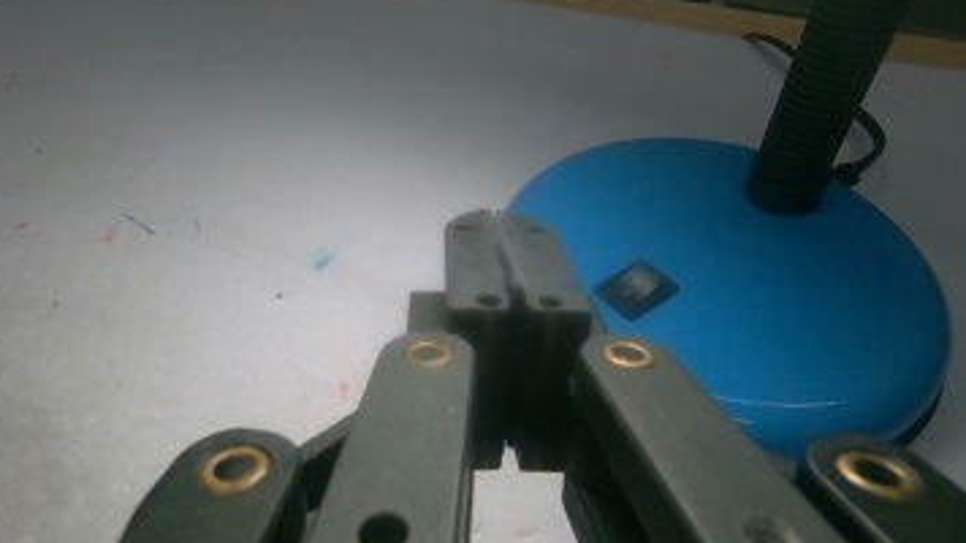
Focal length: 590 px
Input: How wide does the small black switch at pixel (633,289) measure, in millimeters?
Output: 14 mm.
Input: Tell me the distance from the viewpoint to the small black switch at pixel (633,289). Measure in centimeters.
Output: 17.5 cm.
